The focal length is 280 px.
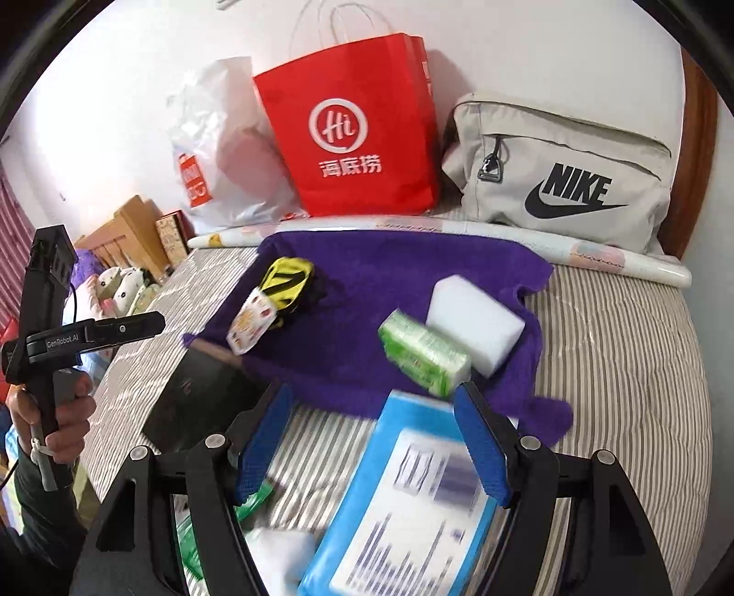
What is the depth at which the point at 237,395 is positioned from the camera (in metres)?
0.225

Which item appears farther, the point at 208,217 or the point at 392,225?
the point at 208,217

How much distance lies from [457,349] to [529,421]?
74 mm

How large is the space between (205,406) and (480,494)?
0.707 ft

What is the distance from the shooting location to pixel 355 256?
0.354 metres

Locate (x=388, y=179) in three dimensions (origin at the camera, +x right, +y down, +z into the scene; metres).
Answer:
(0.023, -0.188, 0.371)

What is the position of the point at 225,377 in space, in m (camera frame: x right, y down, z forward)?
(-0.128, 0.057, 0.217)

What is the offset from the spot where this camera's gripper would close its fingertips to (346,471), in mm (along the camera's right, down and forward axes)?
(-23, 95, 76)

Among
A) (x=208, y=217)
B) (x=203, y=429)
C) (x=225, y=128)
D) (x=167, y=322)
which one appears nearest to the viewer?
(x=203, y=429)

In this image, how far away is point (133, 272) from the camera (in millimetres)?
947

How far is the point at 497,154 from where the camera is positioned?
28.5cm

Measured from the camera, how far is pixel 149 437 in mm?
181

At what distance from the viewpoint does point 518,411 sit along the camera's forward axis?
0.164 m

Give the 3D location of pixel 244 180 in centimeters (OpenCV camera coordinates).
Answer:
(-21.1, -21.6, 39.3)

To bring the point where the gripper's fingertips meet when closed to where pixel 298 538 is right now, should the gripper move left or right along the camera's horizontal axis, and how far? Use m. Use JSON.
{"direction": "left", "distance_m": 0.054}

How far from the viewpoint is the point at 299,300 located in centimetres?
31.6

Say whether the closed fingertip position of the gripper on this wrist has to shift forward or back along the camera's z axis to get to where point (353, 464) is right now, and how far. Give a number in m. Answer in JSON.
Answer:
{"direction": "forward", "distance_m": 0.079}

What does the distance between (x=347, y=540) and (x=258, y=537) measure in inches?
3.81

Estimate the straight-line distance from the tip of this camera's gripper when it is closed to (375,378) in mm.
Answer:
121

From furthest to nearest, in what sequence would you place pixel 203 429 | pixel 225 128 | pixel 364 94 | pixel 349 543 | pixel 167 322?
pixel 167 322
pixel 225 128
pixel 364 94
pixel 203 429
pixel 349 543

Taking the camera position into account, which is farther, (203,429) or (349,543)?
(203,429)

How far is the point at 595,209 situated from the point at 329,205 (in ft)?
1.303

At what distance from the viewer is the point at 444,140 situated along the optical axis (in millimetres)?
368

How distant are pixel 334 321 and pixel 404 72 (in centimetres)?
31.3

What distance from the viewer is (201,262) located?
0.478 metres

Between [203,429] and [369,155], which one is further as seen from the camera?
[369,155]

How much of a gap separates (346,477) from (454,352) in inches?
5.27
